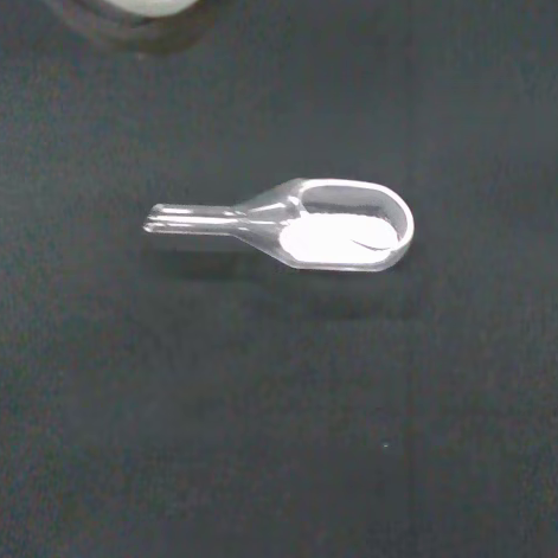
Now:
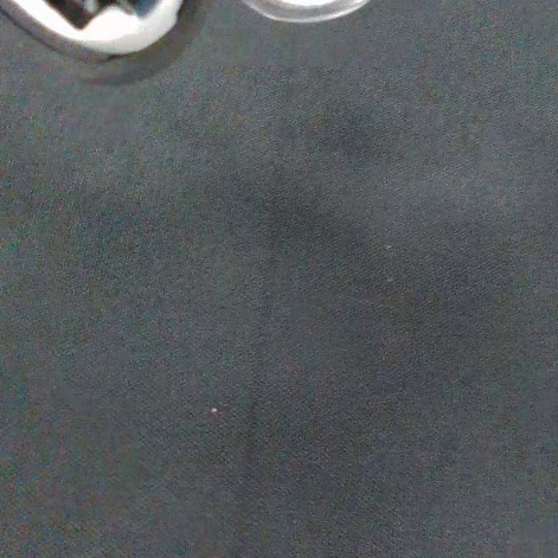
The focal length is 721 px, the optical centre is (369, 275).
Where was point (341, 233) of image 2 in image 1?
[452, 327]
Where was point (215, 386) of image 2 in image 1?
[384, 430]
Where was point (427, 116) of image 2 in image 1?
[500, 244]
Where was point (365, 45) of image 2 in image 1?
[454, 202]
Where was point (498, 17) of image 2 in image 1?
[543, 170]
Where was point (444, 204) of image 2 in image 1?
[518, 301]
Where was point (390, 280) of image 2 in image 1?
[487, 354]
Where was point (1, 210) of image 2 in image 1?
[246, 334]
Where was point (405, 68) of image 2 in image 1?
[482, 213]
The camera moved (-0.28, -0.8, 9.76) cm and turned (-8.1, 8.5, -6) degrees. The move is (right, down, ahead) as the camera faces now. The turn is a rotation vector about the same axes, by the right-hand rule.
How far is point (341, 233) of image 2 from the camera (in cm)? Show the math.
Same point in image 1: (452, 327)
Lens distortion: small
Corrected for the turn = (452, 327) rotated by (8.1, -8.5, 6) degrees = (344, 228)
Shift in y = 228 - 233 = -5 px, too small to triangulate
Estimated depth ~ 17.7 cm
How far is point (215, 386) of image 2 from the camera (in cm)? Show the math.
Same point in image 1: (384, 430)
Lens distortion: small
Corrected for the turn = (384, 430) rotated by (8.1, -8.5, 6) degrees = (266, 322)
Shift in y = 322 - 386 = -64 px
Pixels from centre = 322 - 275 = 47 px
Depth = (focal length * move down - pixels from centre * move ahead) / shift = (721 * (-0.8) - 47 * 9.76) / (-64) = (-576.8 - 458.72) / (-64) = -1035.52 / (-64) = 16.2 cm
